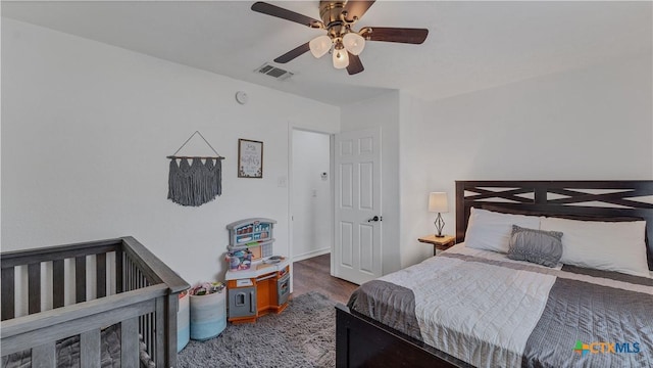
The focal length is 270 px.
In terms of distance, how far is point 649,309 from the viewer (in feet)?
4.72

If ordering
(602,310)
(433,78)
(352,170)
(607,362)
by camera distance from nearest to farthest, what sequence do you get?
(607,362), (602,310), (433,78), (352,170)

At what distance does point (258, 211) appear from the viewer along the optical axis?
9.91 feet

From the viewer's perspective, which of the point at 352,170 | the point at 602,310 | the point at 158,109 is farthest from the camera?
the point at 352,170

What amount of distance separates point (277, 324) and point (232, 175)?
1523 millimetres

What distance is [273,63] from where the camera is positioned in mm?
2457

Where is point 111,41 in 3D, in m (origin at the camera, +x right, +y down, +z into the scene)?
(-1.65, -1.09, 2.07)

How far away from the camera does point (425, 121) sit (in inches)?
141

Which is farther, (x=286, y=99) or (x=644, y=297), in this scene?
(x=286, y=99)

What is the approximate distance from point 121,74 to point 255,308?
2.32 m

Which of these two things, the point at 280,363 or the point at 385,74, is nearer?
the point at 280,363

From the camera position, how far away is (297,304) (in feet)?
9.58

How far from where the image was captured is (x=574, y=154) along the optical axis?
2621mm

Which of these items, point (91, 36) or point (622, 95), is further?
point (622, 95)

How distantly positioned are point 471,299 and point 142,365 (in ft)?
5.88

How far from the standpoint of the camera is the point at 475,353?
125 cm

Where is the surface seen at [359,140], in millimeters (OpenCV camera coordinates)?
(433, -567, 3514)

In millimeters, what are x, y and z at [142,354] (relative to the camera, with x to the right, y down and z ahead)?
(-951, 877, 1388)

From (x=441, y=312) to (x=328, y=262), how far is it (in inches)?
125

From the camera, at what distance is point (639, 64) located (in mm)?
2305

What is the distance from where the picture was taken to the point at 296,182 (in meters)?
4.71

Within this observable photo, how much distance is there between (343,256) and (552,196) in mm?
2426

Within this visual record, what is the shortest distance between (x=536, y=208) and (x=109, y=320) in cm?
346
